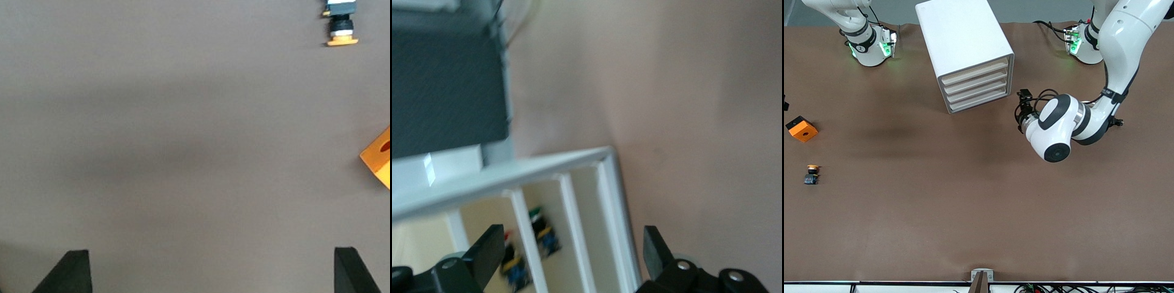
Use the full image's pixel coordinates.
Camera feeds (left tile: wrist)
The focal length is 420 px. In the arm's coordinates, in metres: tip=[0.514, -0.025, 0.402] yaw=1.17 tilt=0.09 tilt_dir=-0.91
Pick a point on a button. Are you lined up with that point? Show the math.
Button: pixel (342, 21)
Where the gripper would land: (241, 92)
Error right in the image ≈ 0.127 m
Error up in the image ≈ 0.091 m
Image right, in the arm's axes = (cos(yaw), sin(yaw)) = (cos(1.17), sin(1.17)) = (0.390, 0.921)
Image up, in the arm's axes = (-sin(yaw), cos(yaw)) = (-0.921, 0.390)
Move = error right × image right + error up × image up = 0.127 × (0.390, 0.921) + 0.091 × (-0.921, 0.390) = (-0.034, 0.152) m
New position = tip + move = (0.514, -0.025) + (-0.034, 0.152) = (0.480, 0.127) m
Distance to move = √((-0.034)² + 0.152²) = 0.156 m
Lined up (within 0.02 m)? 0.156 ≥ 0.02, so no
